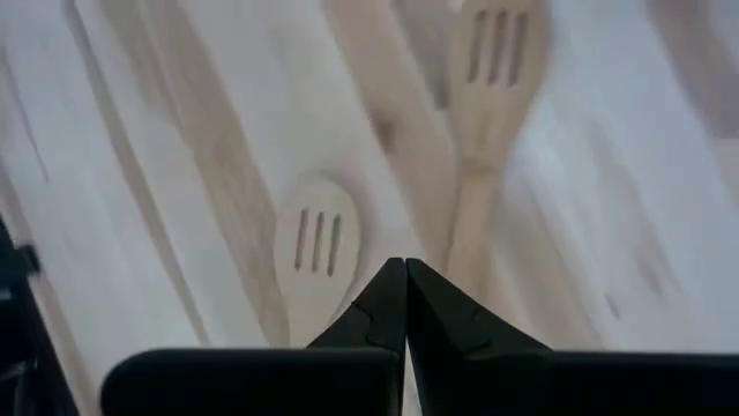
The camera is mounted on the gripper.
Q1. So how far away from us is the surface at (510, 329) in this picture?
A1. 6.3 centimeters.

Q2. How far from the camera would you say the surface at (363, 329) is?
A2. 6.4 centimeters.

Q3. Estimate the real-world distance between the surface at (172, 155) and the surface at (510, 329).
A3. 28.6 centimeters.

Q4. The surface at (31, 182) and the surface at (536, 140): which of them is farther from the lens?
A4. The surface at (31, 182).

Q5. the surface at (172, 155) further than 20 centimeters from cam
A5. Yes.

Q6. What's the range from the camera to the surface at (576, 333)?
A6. 23.4 centimeters.

